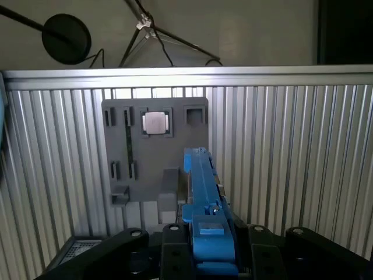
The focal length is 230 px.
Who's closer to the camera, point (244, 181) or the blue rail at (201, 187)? The blue rail at (201, 187).
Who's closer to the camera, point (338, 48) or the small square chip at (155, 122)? The small square chip at (155, 122).
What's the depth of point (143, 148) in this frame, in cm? 46.5 cm.
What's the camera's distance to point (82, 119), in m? 0.456 m.
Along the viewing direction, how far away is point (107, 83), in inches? 17.5 in.
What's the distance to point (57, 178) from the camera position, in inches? 18.9 in.
